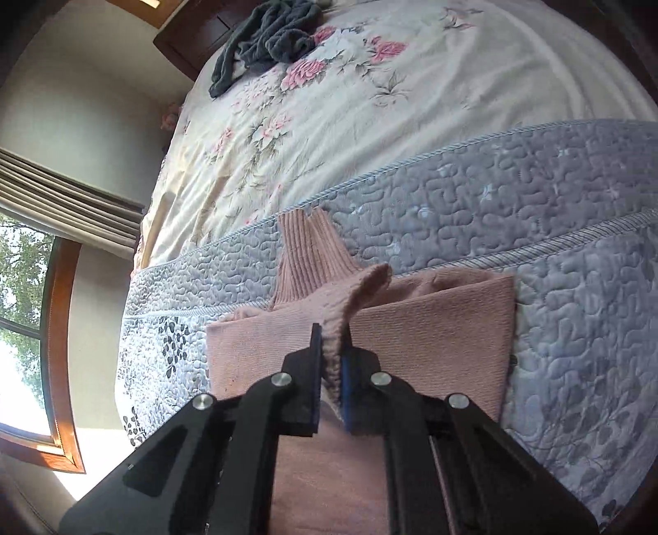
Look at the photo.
### Which of the grey quilted cover at <514, 197> and the cream floral sheet at <348, 94> is the camera farther from? Use a full sentence.
Comparing how far the grey quilted cover at <514, 197> and the cream floral sheet at <348, 94> are from the camera, the farther is the cream floral sheet.

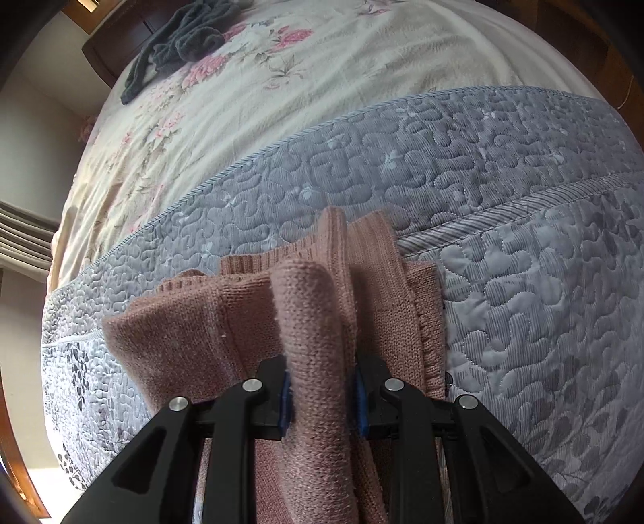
### Which of the grey quilted bedspread at <502, 283> and the spot at pixel <276, 181> is the camera farther from? Use a full sentence.
Comparing how far the grey quilted bedspread at <502, 283> and the spot at pixel <276, 181> are from the camera, the farther is the spot at pixel <276, 181>.

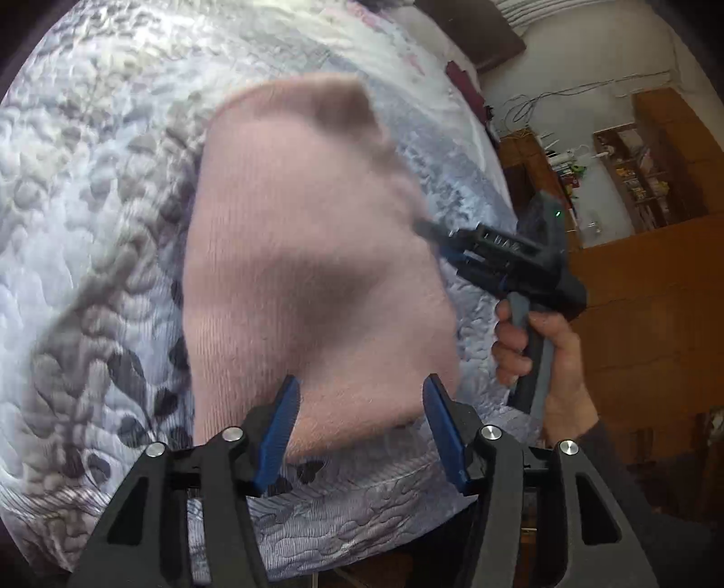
### Which of the spot at pixel <343, 534> and the spot at pixel <440, 423> is the camera farther from? Use a full sentence.
Comparing how far the spot at pixel <343, 534> and the spot at pixel <440, 423> are from the camera, the farther is the spot at pixel <343, 534>.

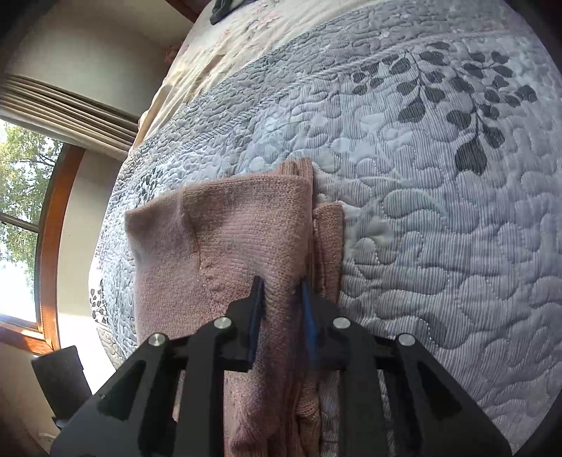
### Which of the single grey-white quilted bedspread at <438, 196> and the spot at pixel <376, 165> is the camera farther from? Use a full sentence.
Comparing how far the single grey-white quilted bedspread at <438, 196> and the spot at pixel <376, 165> are from the camera, the farther is the spot at pixel <376, 165>.

